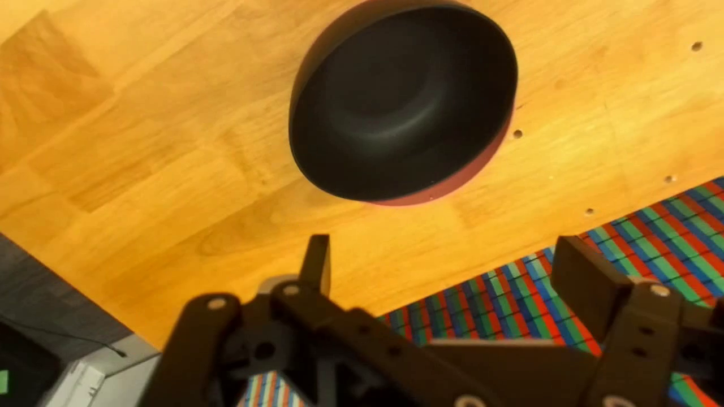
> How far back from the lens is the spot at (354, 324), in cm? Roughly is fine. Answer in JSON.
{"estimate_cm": 9}
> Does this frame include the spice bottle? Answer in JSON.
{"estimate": false}
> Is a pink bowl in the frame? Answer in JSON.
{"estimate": true}
